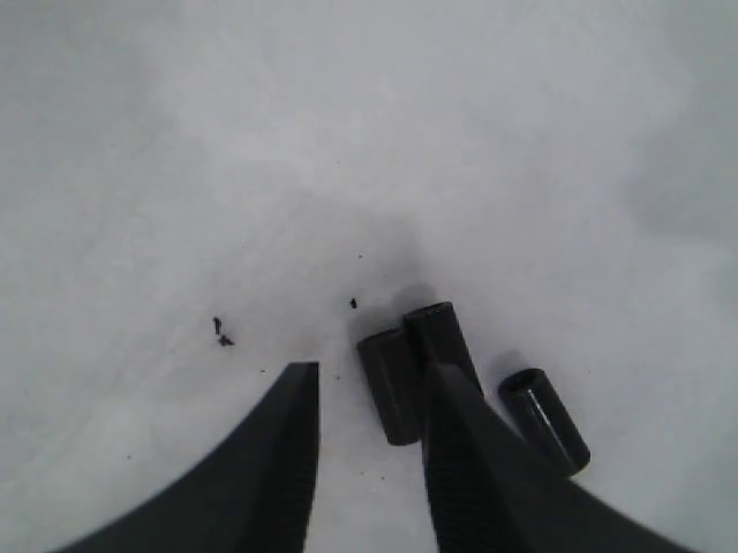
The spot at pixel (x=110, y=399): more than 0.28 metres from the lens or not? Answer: No
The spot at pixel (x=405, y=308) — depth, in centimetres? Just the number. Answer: 20.3
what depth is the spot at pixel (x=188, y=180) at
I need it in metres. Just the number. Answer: 0.182
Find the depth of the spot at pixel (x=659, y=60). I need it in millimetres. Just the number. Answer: 259
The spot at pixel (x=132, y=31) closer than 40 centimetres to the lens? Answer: Yes
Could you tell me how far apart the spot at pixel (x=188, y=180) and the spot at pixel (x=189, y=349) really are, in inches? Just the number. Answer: 2.1
